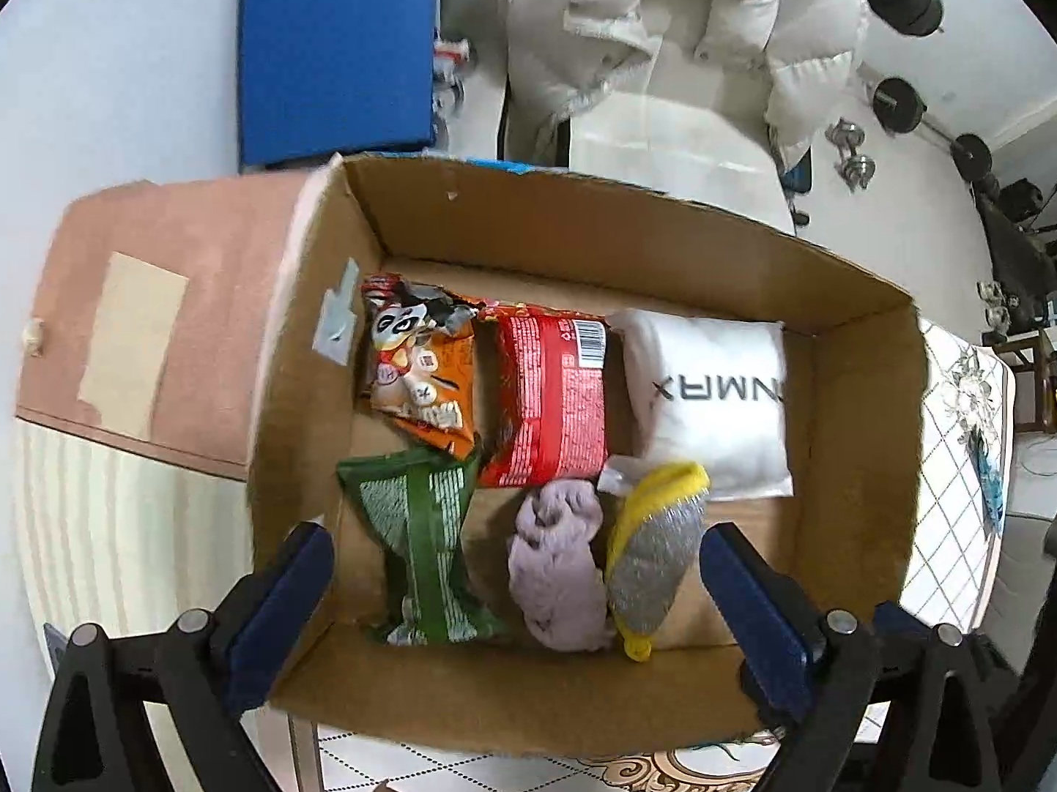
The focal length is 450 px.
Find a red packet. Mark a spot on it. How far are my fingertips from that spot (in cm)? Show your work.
Where the fingertips would meet: at (514, 510), depth ~ 13.1 cm
Red packet: at (552, 403), depth ~ 22.5 cm
Forward = object depth - fingertip depth = 22.5 - 13.1 = 9.4 cm
Right of the fingertips ~ 1.9 cm
Down from the fingertips ~ -3.0 cm
Distance = sqrt(forward**2 + right**2 + down**2) = sqrt(9.4**2 + 1.9**2 + (-3.0)**2) = 10.0 cm
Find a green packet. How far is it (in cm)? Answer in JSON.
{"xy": [424, 542], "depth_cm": 20.3}
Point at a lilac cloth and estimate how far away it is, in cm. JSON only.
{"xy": [559, 572], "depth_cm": 21.2}
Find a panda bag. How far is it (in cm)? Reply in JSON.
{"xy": [424, 374], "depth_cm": 21.2}
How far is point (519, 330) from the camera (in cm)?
22.7
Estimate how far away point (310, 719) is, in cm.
13.7
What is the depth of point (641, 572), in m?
0.211
